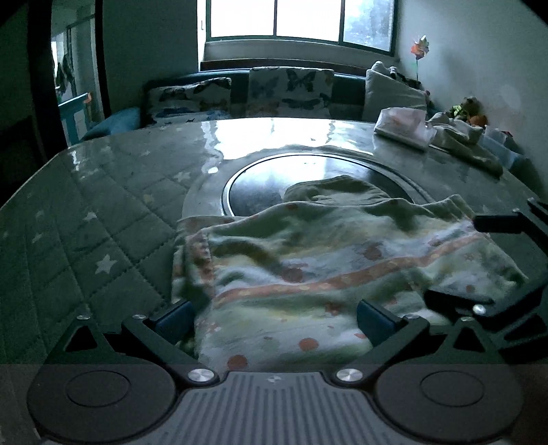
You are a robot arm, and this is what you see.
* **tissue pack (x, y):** (404, 127)
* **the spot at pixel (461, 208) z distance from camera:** 245 mm
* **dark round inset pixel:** (260, 185)
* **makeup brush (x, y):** Not in frame
